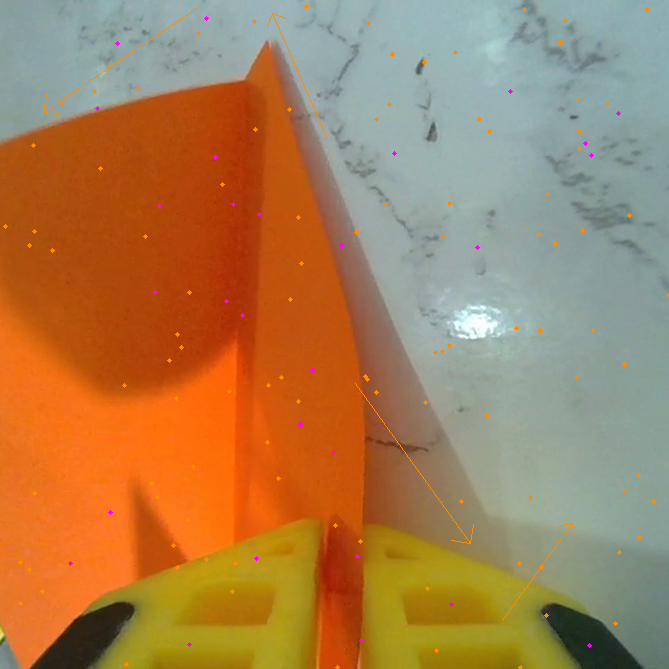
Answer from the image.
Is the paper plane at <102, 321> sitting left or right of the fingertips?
Left, as far as I can tell.
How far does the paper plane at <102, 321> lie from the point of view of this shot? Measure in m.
0.100 metres from the camera.
